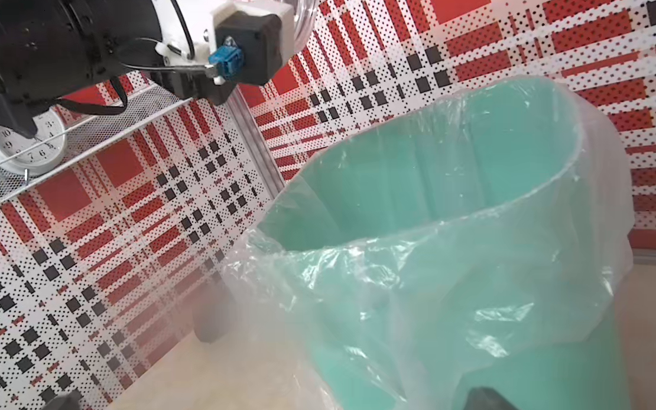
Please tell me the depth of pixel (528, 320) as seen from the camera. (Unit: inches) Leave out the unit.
8.1

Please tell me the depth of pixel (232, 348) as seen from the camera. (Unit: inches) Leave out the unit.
26.1

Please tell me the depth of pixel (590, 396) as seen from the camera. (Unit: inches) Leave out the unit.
9.3

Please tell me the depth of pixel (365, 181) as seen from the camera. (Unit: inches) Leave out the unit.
16.1

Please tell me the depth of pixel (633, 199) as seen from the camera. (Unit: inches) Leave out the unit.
21.0

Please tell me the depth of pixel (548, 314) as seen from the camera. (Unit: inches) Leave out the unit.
8.1

